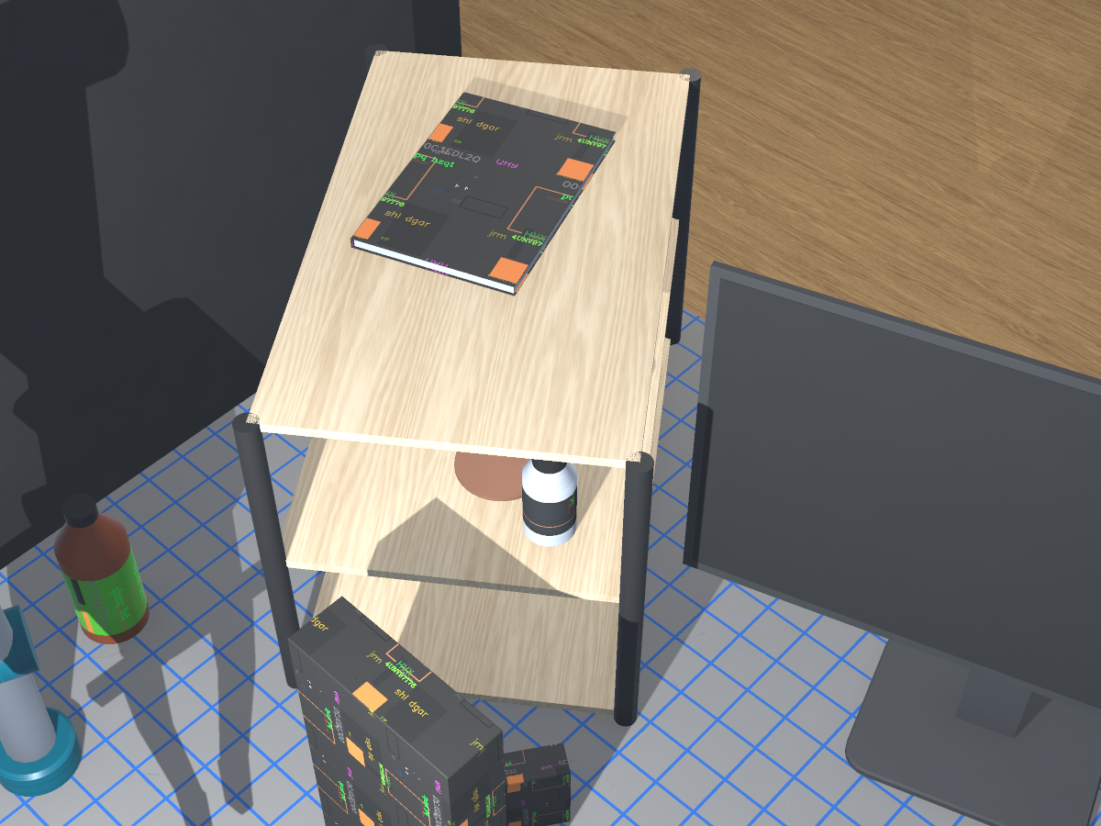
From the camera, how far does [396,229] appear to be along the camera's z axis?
1.449m

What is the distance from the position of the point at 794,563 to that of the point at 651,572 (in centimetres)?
22.6

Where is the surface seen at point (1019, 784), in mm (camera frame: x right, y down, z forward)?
(421, 333, 1487)

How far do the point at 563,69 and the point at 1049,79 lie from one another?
1.976 metres

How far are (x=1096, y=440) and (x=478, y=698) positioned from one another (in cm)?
63.1

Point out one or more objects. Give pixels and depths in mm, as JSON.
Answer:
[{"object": "box", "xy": [538, 786], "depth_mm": 1418}]

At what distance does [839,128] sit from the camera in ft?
10.509

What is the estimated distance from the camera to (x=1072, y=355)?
9.140ft

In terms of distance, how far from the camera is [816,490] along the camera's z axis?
4.561 feet

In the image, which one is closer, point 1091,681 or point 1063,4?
point 1091,681

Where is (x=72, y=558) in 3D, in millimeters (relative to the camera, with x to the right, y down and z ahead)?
(-436, 133, 1515)

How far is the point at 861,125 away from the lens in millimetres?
3211

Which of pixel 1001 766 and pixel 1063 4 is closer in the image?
pixel 1001 766

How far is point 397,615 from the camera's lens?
1.615 metres

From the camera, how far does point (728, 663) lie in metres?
1.588

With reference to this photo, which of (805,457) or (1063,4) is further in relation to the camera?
(1063,4)

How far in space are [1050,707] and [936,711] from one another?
0.352 feet

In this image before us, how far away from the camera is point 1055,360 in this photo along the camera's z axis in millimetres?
2779
